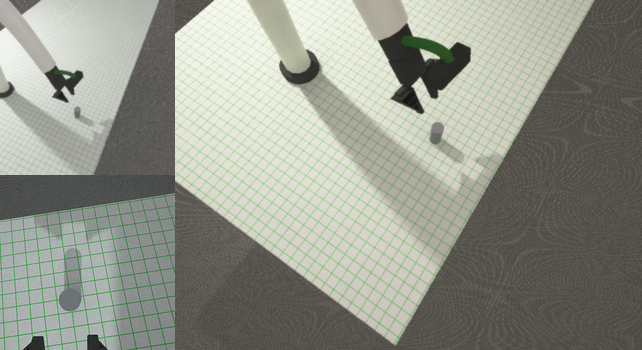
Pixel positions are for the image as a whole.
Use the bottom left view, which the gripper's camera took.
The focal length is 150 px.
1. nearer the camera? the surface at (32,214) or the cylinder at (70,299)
cylinder at (70,299)
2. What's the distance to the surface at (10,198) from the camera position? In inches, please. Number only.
51.3
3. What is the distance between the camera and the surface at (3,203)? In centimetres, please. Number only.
129.0
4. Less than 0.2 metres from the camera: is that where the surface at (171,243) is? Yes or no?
No
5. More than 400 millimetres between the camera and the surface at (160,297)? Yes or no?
No
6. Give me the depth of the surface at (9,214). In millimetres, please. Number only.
1271
